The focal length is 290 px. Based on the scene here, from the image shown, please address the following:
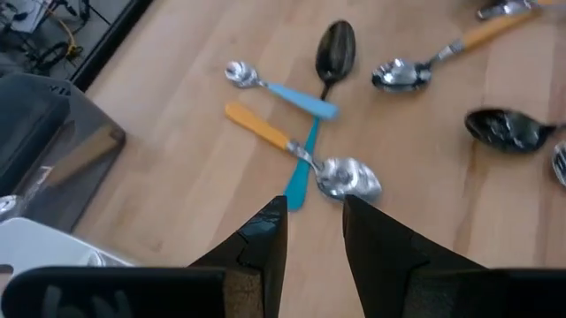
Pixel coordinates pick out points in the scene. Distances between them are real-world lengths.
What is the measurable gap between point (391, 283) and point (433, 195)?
0.596 ft

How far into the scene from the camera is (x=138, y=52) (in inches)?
16.63

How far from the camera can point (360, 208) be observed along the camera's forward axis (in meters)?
0.092

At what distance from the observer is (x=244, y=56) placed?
13.99 inches

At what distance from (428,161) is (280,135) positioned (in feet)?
0.434

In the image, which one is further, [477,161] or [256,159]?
[256,159]

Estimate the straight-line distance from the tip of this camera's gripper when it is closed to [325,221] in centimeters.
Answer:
13.5

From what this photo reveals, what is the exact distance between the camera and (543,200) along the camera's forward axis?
0.203 metres

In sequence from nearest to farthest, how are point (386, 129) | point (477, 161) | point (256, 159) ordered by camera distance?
point (477, 161)
point (386, 129)
point (256, 159)

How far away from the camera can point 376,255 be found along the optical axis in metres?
0.075

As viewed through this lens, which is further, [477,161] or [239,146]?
[239,146]

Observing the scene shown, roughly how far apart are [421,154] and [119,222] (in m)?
0.299

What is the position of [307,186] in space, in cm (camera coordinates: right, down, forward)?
(2.0, 2.2, 25.6)

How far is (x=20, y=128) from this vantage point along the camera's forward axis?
360 mm

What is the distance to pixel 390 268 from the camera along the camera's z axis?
6.7 cm

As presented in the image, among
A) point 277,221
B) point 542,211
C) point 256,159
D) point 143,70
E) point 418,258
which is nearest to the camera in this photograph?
point 418,258

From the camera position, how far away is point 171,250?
0.264m

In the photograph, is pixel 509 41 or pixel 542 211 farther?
pixel 509 41

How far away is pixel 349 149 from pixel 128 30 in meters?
0.413

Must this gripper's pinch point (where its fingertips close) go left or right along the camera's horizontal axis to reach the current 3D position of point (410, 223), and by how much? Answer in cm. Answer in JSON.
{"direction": "right", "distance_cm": 8.7}

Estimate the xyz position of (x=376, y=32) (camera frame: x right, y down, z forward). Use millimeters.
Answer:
(100, -143, 314)

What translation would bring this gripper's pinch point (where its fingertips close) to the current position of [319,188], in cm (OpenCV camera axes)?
(1.9, 0.4, 13.5)

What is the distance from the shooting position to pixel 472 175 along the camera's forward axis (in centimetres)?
22.3

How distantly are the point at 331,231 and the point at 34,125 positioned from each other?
0.403 meters

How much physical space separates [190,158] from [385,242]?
0.270 metres

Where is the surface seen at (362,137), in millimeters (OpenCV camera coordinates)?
(71, -22, 263)

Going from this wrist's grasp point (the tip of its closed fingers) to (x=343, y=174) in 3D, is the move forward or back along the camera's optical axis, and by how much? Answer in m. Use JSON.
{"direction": "forward", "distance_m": 0.123}
